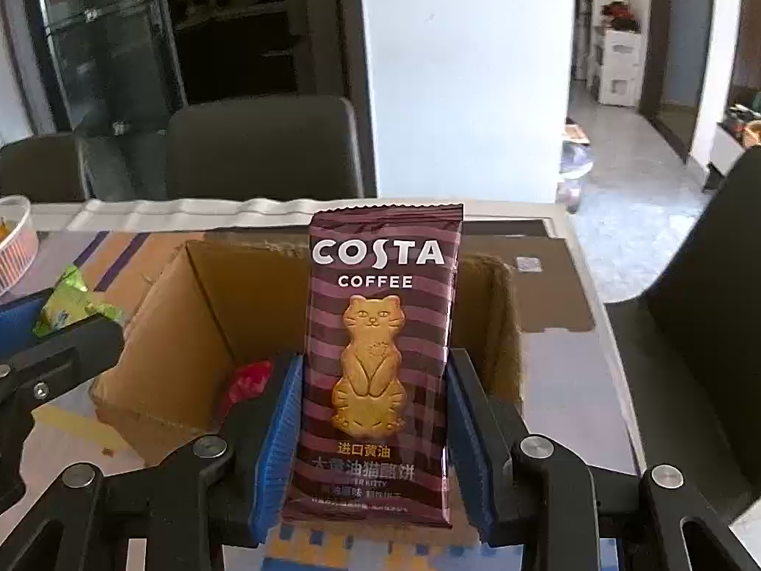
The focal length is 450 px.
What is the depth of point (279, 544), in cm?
26.9
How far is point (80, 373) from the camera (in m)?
0.11
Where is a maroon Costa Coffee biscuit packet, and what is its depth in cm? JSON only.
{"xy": [371, 454], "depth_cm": 10.5}
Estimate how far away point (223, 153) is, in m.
0.76
